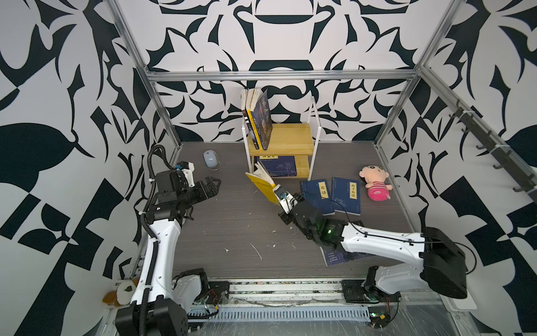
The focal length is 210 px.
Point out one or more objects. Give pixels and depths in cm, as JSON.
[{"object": "black barcode book on shelf", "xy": [244, 92], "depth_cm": 84.7}]
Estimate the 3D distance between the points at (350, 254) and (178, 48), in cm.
108.6
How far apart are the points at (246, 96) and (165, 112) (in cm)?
53.5
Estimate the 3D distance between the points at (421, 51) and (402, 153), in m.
0.461
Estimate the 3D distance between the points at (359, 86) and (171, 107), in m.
0.959
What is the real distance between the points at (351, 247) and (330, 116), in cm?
79.1
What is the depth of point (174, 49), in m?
0.887
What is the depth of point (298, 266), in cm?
81.6
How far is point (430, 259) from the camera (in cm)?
42.3
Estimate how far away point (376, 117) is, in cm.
116.5
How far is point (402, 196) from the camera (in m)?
1.070
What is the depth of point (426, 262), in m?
0.423
